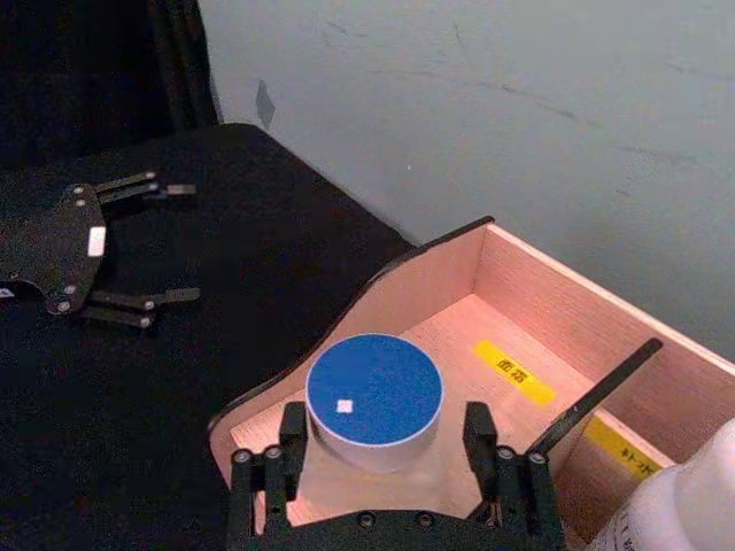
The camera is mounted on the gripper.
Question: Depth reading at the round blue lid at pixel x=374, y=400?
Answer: 15.0 centimeters.

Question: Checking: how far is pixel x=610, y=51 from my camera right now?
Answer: 25.3 centimeters.

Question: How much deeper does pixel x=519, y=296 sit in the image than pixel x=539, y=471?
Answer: 13.6 centimeters.

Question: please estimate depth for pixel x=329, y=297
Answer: 42.2 centimeters.

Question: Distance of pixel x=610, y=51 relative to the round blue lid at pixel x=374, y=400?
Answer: 24.0 centimeters.

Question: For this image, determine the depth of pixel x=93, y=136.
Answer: 76.2 centimeters.

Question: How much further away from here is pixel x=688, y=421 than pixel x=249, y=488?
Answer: 8.1 centimeters.

